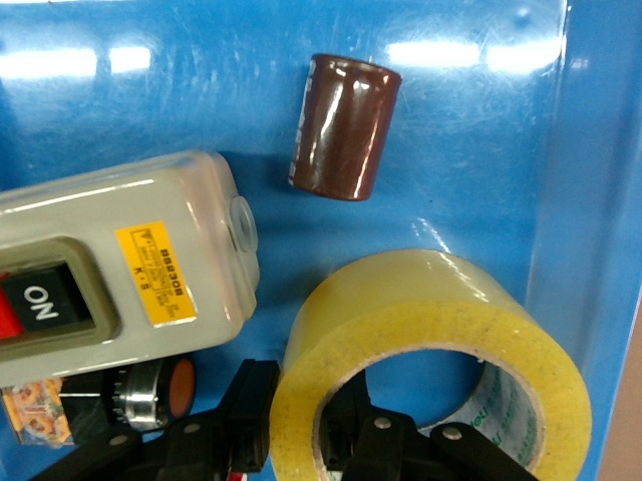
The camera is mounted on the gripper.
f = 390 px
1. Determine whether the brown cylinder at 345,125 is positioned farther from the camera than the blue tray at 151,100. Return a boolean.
false
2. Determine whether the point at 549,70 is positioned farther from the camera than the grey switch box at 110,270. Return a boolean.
true
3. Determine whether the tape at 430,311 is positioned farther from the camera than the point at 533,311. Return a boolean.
false
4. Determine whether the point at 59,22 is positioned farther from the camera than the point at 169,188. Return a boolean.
true
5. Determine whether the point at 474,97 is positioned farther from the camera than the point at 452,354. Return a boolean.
false
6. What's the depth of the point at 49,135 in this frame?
0.145 m
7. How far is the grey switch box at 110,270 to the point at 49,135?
0.076 m
